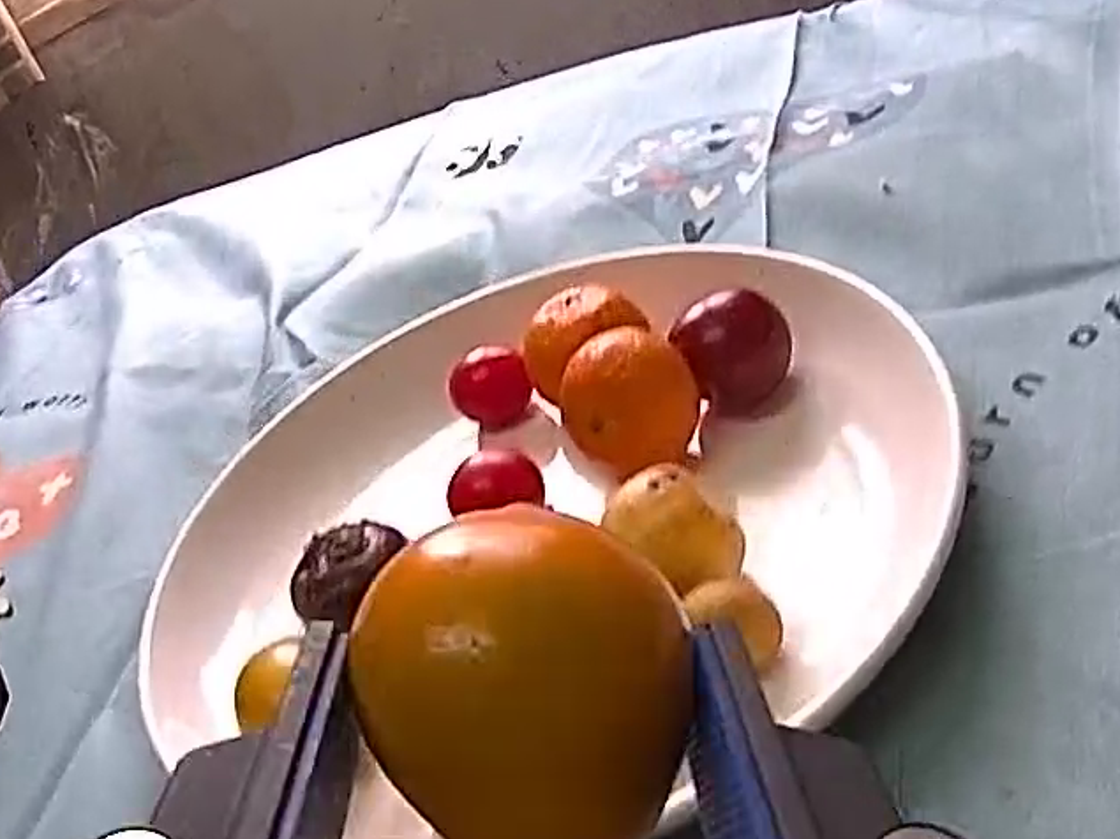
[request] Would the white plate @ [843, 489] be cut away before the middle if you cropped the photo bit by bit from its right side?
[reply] yes
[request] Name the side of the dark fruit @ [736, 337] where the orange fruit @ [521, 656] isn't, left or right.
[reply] right
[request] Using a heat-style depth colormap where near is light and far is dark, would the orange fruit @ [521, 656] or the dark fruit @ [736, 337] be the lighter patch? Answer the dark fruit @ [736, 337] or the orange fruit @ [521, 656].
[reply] the orange fruit
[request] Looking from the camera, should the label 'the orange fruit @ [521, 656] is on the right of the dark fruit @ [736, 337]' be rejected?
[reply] yes
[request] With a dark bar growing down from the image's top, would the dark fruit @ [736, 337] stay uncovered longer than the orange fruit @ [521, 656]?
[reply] no
